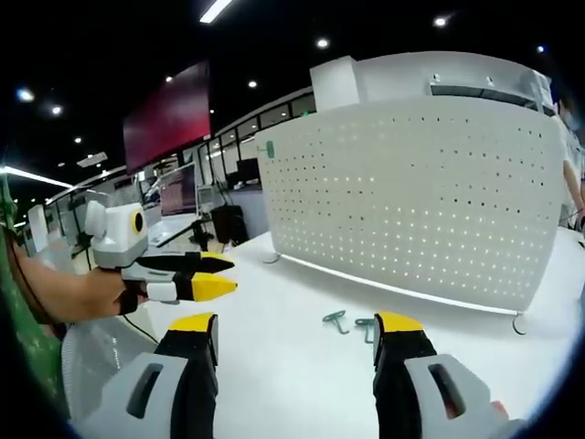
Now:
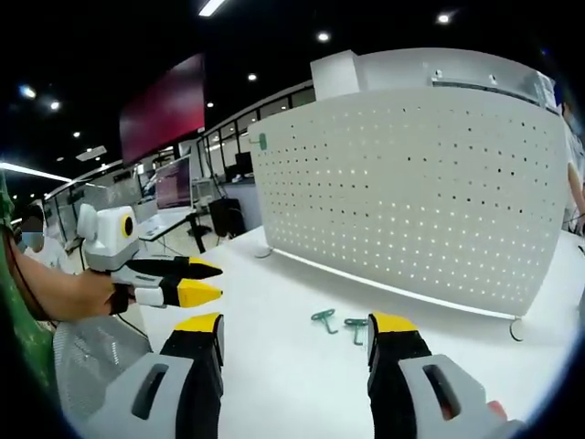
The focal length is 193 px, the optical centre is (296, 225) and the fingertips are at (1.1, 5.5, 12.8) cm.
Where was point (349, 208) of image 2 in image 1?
[356, 214]
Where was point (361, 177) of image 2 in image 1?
[367, 184]
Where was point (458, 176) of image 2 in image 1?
[458, 180]
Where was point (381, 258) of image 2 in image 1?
[388, 260]
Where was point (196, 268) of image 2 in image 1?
[208, 262]
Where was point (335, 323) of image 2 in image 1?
[347, 323]
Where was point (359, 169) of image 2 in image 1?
[365, 176]
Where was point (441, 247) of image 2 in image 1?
[444, 248]
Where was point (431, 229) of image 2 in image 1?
[435, 231]
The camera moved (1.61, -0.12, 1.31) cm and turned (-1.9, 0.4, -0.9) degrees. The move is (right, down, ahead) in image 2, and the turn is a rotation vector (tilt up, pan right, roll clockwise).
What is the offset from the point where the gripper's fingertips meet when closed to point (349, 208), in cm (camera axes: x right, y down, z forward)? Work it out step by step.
Same point in image 1: (356, 214)
Lens distortion: small
Without the rotation = (356, 214) rotated by (1.9, -0.4, 0.9) degrees = (355, 209)
Parallax in x = 355 − 349 = 6 px, too small to triangulate
Estimated depth ≈ 35.4 cm
Right of the camera ≈ 10.1 cm
Down from the camera ≈ -3.2 cm
From the fingertips = (right, down, depth) − fingertips = (10.1, -3.2, 35.4) − (1.1, 5.5, 12.8) = (9.0, -8.7, 22.6) cm
Between the fingers? no
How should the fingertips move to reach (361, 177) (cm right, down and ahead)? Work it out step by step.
Same point in image 1: (367, 184)
Lens distortion: small
Without the rotation = (367, 184) rotated by (1.9, -0.4, 0.9) degrees = (367, 178)
Parallax in x = 367 − 361 = 6 px, too small to triangulate
Estimated depth ≈ 31.5 cm
Right of the camera ≈ 11.4 cm
Down from the camera ≈ -8.3 cm
From the fingertips = (right, down, depth) − fingertips = (11.4, -8.3, 31.5) − (1.1, 5.5, 12.8) = (10.3, -13.8, 18.7) cm
Between the fingers? no
